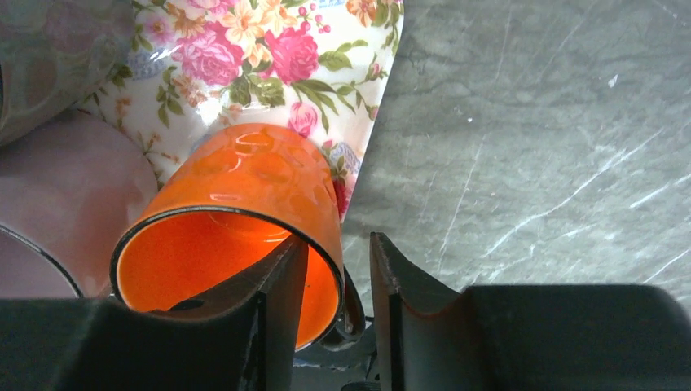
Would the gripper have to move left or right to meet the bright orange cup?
left
